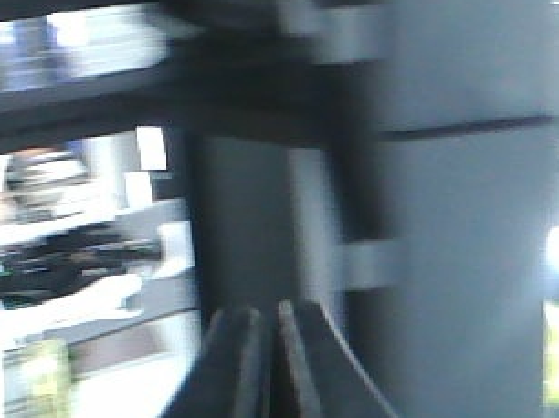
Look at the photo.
[request] what is the distance from camera to the spot at (393, 101) minus the distance to the spot at (316, 417)
Measure in metres. A rough figure will do. Just the number.
[reply] 0.36
[request] If I'm looking through this camera, how far away is the spot at (433, 415)? Measure in metres. A rough figure will do. Just the number.
[reply] 0.51
[request] Quick one: the spot at (212, 398) or the spot at (410, 84), which is farther out from the camera?
[reply] spot at (410, 84)
[request] please estimate depth for the spot at (315, 380)
Measure in metres. A rough figure will do. Just the number.
[reply] 0.09
[request] the depth at the spot at (88, 112)? Measure in metres. A rough figure will do. Just the number.
[reply] 0.87
